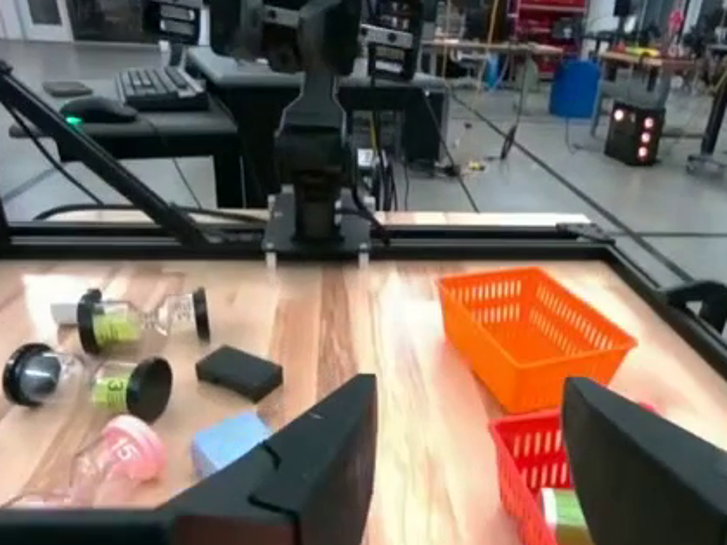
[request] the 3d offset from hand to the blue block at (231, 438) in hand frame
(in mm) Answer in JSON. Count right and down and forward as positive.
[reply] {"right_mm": -130, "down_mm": 152, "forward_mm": 208}
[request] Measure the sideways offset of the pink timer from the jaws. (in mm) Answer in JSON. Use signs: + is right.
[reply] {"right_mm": -190}
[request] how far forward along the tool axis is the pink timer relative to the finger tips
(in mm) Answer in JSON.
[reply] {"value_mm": 183}
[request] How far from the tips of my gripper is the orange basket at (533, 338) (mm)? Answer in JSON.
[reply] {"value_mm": 444}
